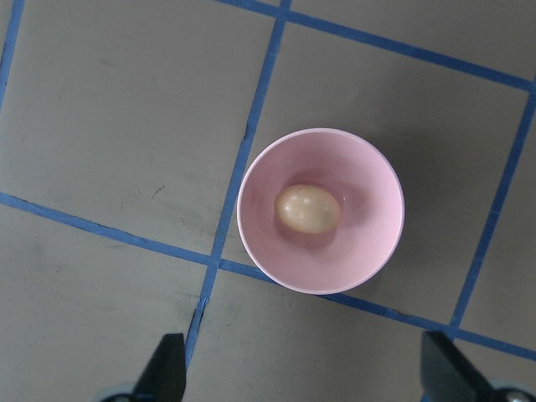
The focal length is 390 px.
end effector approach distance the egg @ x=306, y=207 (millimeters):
177
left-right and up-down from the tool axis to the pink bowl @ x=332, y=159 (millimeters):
right by 42, up by 76
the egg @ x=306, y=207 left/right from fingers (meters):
right by 0.02
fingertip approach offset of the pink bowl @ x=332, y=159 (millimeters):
188
